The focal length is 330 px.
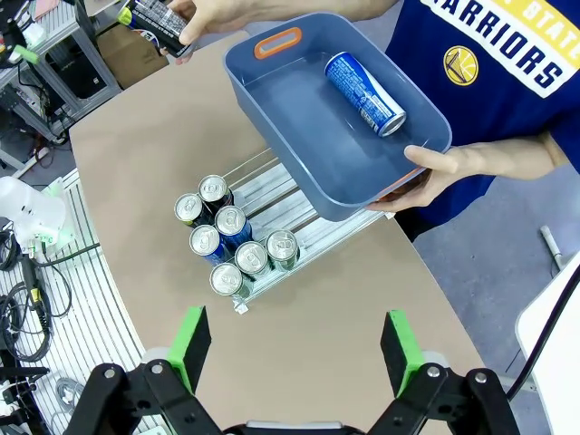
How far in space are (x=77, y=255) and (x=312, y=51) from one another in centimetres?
76.4

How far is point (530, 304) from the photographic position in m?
0.610

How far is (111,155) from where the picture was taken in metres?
0.739

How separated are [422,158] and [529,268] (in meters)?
1.734

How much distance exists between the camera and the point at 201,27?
36.3cm

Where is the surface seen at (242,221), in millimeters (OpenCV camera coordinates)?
(-75, -9, 532)

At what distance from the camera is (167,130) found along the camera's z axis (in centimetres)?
74.9

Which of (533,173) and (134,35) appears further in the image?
(134,35)

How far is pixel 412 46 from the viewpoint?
488 mm

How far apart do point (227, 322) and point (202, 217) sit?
0.709 feet

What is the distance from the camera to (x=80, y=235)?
32.37 inches

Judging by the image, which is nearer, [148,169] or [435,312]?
[435,312]

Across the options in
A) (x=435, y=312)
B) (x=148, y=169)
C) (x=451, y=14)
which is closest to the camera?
(x=451, y=14)

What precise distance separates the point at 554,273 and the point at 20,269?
2.569 metres

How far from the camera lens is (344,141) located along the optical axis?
0.450 m

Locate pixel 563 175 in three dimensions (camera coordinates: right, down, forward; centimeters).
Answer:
(187.6, -35.2, 164.3)

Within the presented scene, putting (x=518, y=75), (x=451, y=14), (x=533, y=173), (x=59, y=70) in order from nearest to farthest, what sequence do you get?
(x=518, y=75) < (x=451, y=14) < (x=533, y=173) < (x=59, y=70)

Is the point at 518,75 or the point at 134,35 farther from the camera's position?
the point at 134,35

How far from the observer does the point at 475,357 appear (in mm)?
586

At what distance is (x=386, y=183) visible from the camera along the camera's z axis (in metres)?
0.431

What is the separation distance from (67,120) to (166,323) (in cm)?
178.9

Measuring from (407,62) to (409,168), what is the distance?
0.237 meters

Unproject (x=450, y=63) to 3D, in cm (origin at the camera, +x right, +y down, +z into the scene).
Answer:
(26.0, -26.1, 43.3)
